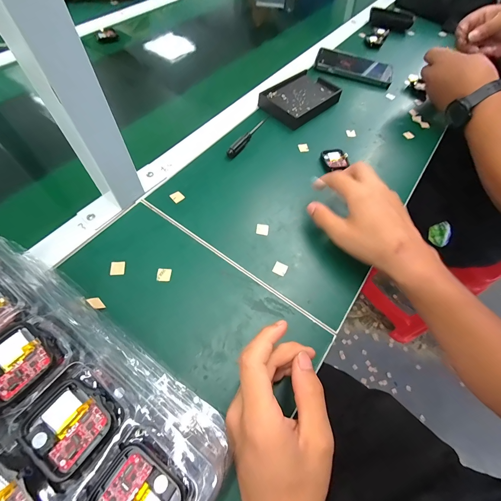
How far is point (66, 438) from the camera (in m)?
0.145
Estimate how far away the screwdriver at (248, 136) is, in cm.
43.4
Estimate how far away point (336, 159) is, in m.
0.411
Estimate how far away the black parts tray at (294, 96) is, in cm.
48.8
